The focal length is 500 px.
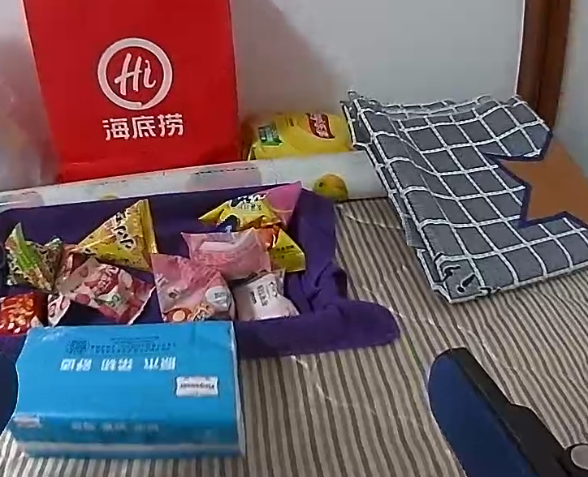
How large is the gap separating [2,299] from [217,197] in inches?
9.71

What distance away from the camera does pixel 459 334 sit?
1.341 feet

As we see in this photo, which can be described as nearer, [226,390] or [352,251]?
[226,390]

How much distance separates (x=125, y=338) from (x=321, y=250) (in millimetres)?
194

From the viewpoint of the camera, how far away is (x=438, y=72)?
68.7 cm

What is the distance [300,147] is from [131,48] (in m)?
0.234

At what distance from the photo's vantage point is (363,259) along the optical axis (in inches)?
19.54

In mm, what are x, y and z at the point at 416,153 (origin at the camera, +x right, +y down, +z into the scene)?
(143, -96, 563)

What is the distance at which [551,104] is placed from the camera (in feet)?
2.240

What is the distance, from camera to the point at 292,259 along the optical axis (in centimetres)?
45.4

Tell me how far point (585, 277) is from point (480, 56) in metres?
0.379

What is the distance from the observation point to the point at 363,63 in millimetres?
662

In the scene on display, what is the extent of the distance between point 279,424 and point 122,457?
11.2 cm

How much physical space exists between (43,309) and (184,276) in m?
0.139

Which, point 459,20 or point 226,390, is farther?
point 459,20

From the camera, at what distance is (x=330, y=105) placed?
692 millimetres

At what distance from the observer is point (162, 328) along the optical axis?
13.10 inches

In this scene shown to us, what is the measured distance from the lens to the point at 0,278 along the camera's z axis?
0.433 m

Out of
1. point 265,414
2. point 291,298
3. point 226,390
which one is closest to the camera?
point 226,390

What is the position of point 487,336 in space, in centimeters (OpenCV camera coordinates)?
(16.9, 8.5, 40.5)

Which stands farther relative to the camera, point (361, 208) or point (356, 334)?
point (361, 208)

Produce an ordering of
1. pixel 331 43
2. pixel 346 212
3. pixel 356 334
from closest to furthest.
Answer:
pixel 356 334, pixel 346 212, pixel 331 43

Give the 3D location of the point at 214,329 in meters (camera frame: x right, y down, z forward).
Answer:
(-0.054, 0.063, 0.338)
